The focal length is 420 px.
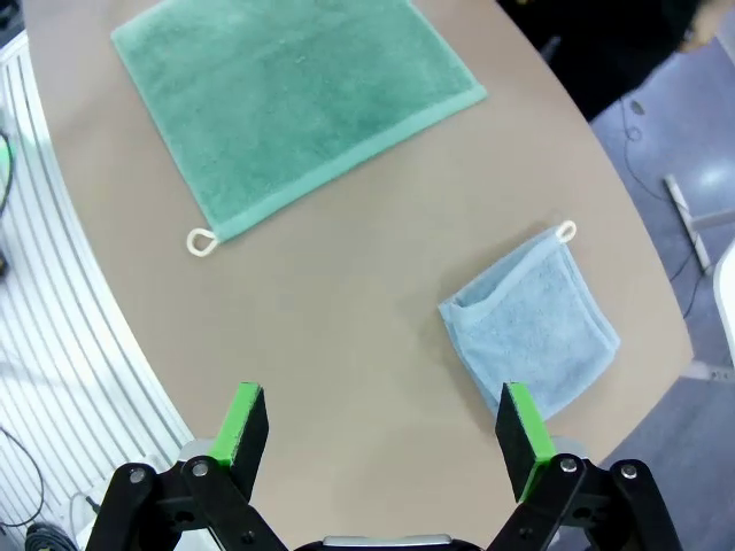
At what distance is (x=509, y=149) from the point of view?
1.472 feet

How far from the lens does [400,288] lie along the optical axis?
419 millimetres

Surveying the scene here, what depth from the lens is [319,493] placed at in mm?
393

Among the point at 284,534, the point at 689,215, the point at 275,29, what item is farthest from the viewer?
the point at 689,215

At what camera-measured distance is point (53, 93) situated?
0.377 metres

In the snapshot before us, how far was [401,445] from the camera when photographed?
40.8 cm

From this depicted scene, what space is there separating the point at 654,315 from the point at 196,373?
562 millimetres

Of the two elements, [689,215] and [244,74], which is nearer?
[244,74]

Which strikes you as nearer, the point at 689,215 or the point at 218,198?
the point at 218,198

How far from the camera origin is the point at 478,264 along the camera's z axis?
1.421 feet

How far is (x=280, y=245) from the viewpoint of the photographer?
0.406m

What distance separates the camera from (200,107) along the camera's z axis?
403 mm

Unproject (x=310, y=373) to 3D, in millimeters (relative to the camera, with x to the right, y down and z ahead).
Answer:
(-57, 89, 401)

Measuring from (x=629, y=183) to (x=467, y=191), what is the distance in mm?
1430

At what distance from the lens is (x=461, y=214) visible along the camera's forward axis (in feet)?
1.424

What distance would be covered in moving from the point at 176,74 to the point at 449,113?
31.8 centimetres

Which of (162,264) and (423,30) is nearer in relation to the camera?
(162,264)

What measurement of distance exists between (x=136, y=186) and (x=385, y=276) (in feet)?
0.927

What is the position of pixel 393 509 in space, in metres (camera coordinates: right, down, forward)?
(0.026, 0.242, 0.402)

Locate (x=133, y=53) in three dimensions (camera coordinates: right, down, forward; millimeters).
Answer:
(-286, -279, 395)

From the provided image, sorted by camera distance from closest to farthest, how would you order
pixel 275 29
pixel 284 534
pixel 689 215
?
pixel 284 534
pixel 275 29
pixel 689 215

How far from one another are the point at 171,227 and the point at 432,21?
0.396 m

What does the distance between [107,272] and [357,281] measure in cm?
26.5
